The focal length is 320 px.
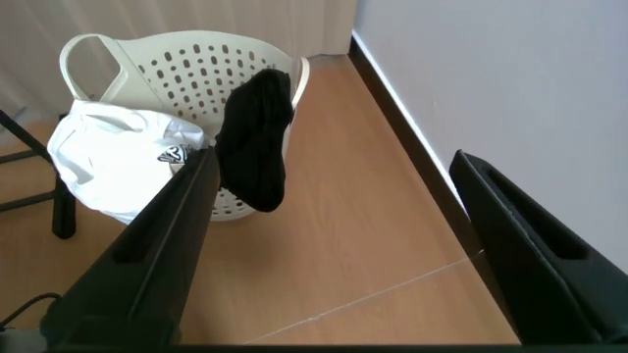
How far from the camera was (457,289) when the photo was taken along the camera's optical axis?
2.548 feet

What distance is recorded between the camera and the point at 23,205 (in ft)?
2.705

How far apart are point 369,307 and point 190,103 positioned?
69.1cm

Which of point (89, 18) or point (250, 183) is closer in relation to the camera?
point (250, 183)

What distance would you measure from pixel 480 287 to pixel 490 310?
0.174ft

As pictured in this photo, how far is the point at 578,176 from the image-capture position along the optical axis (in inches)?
20.22

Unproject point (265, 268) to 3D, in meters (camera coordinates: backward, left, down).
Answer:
(-0.778, 0.117, 0.222)

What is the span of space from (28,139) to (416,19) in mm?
973

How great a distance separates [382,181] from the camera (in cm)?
91.7

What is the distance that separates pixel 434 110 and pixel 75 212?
96.4cm

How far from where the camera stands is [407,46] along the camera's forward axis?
840mm

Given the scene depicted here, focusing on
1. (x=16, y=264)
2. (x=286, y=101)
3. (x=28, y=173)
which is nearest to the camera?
(x=286, y=101)

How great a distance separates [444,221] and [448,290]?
18.3 cm

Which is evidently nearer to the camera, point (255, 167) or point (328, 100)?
point (255, 167)

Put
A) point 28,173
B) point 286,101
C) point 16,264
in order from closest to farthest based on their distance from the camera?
point 286,101 < point 16,264 < point 28,173

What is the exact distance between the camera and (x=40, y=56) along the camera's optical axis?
0.828m

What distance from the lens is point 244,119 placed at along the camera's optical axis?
54.6 cm

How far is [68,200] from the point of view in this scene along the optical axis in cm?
82.3

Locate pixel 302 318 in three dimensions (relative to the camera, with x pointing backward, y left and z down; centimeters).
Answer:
(-72.6, 2.5, 32.2)

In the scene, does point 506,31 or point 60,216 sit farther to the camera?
point 60,216

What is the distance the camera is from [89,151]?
0.545 m

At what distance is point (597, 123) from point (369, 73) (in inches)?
27.30

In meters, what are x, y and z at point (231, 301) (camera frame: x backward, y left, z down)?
(-0.737, 0.191, 0.288)
